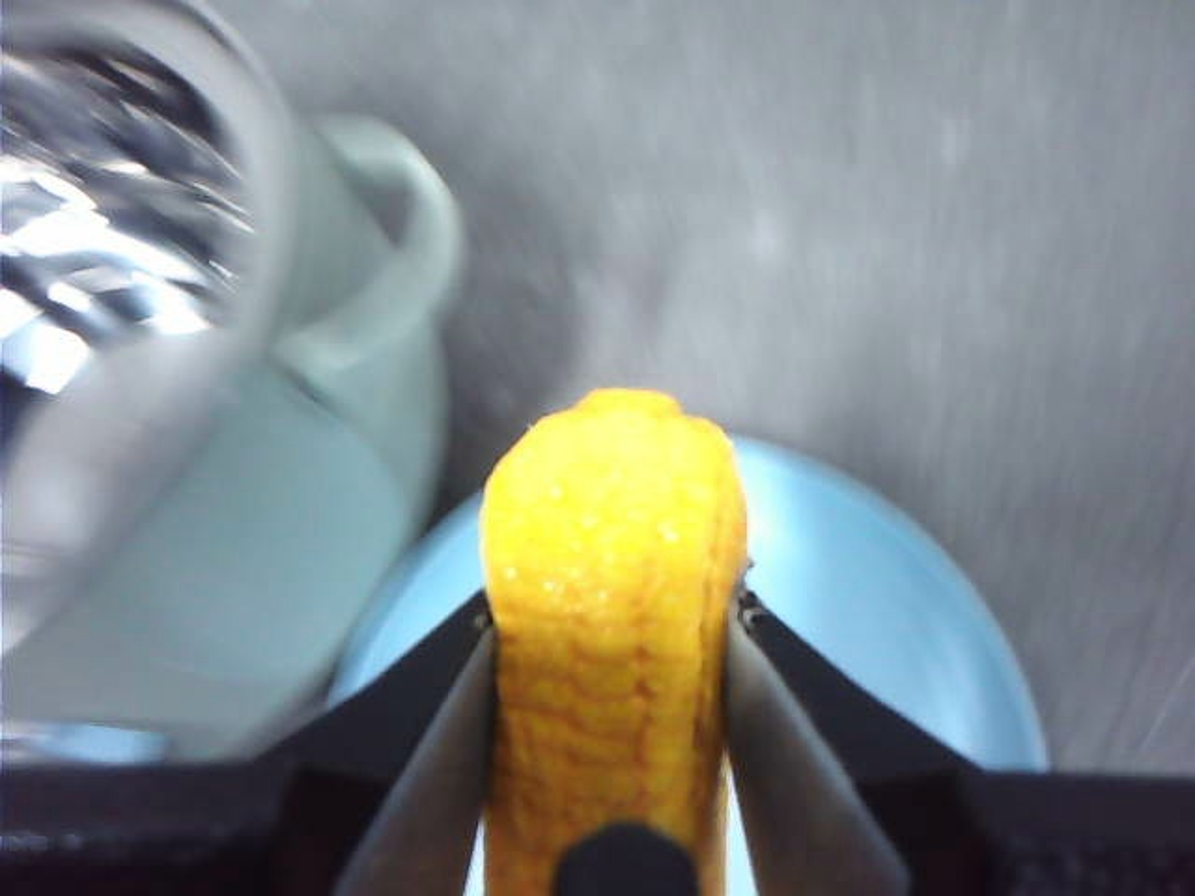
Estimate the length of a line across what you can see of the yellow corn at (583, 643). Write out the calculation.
Physical size ≈ 2.9 cm
Edge pixels: (499, 643), (723, 643)
Size in pixels = 723 - 499 = 224 px
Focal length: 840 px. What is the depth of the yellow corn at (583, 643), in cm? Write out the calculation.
Distance from the camera = focal length × physical size / size in pixels = 840 × 2.9 / 224 = 10.9 cm
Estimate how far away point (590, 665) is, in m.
0.102
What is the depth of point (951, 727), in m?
0.252
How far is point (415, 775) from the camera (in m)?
0.084
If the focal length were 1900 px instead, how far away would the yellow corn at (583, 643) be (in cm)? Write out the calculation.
Distance from the camera = focal length × physical size / size in pixels = 1900 × 2.9 / 224 = 24.6 cm
